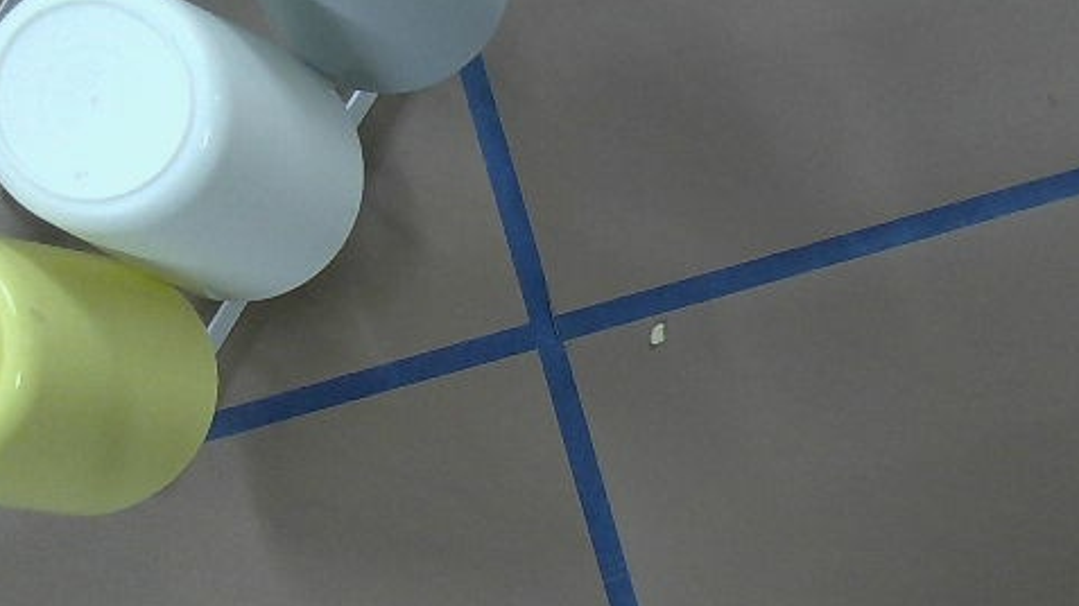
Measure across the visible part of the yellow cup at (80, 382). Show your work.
True size ≈ 6.9 cm
Edges: (80, 254), (80, 512)
Size in the image = 512 - 254 = 258 px
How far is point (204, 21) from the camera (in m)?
0.244
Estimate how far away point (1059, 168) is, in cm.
39.4
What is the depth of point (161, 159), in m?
0.235
